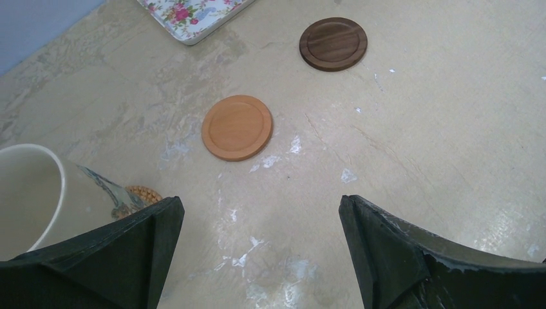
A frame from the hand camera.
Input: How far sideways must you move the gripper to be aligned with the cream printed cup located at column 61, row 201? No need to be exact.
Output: Left by 13 cm.
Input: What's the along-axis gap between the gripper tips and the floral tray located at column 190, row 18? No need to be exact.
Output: Approx. 37 cm.
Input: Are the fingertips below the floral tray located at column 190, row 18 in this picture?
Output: Yes.
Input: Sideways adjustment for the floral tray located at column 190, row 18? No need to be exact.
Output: Left by 13 cm.
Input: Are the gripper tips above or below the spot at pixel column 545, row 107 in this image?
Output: Below.
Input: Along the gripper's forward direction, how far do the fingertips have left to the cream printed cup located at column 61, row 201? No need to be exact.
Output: Approx. 2 cm.
